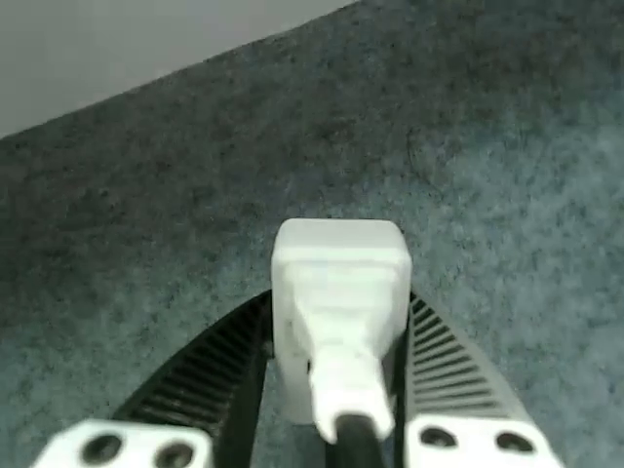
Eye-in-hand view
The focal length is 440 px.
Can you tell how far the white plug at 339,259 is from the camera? approx. 10.4 cm
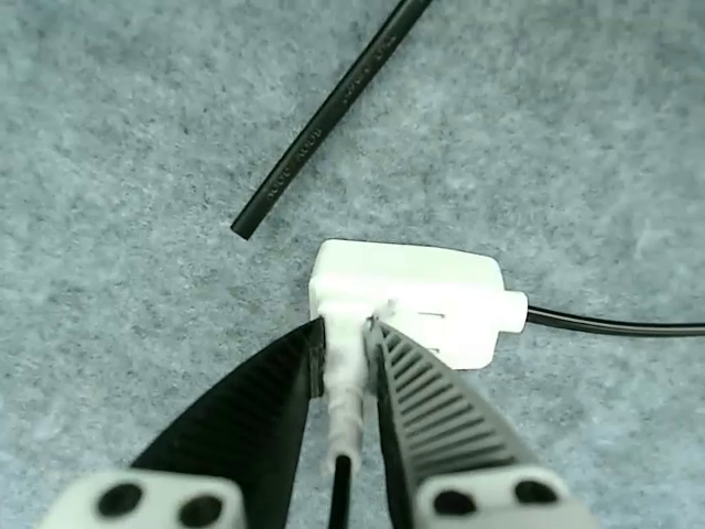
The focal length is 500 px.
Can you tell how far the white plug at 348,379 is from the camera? approx. 12.5 cm
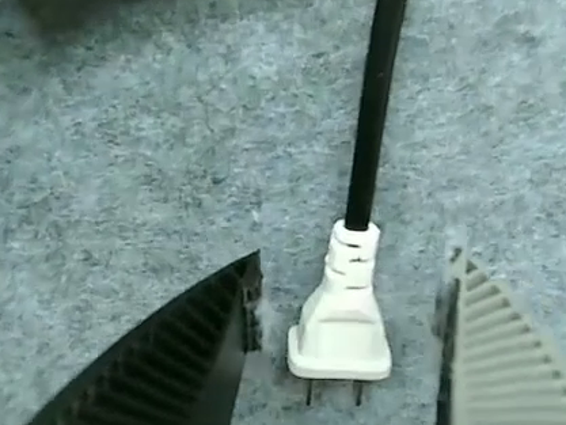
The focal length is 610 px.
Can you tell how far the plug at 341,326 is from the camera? approx. 14.2 cm
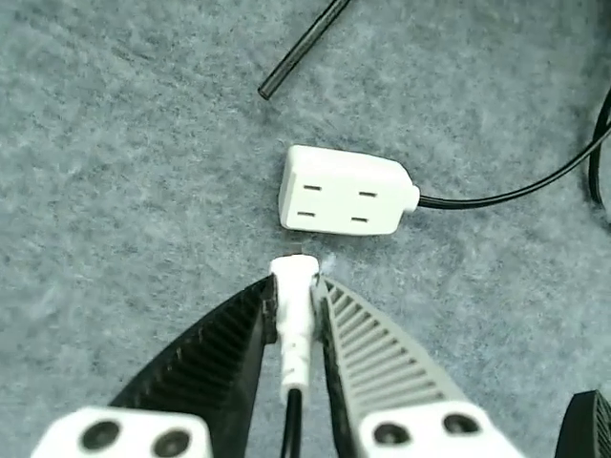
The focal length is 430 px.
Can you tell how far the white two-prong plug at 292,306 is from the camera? approx. 12.9 cm
